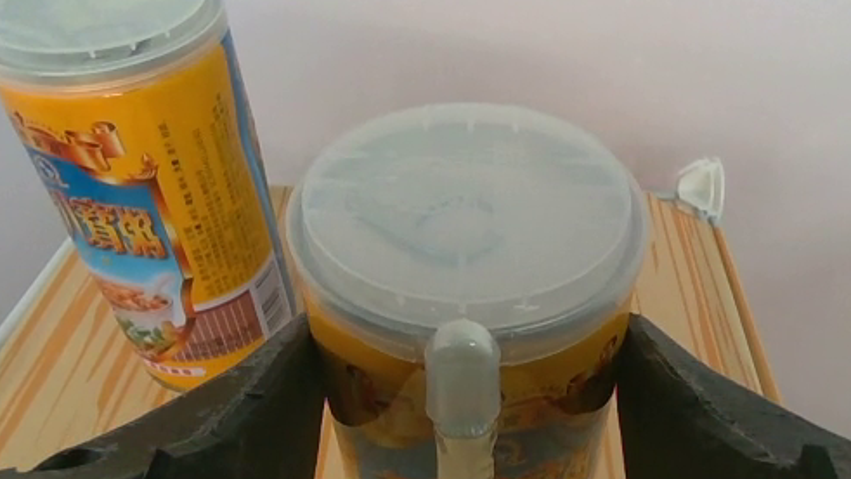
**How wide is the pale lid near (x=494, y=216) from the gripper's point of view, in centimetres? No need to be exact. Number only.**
6

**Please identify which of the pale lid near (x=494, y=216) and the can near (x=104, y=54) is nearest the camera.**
pale lid

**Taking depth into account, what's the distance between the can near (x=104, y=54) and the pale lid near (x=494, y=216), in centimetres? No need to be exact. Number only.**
12

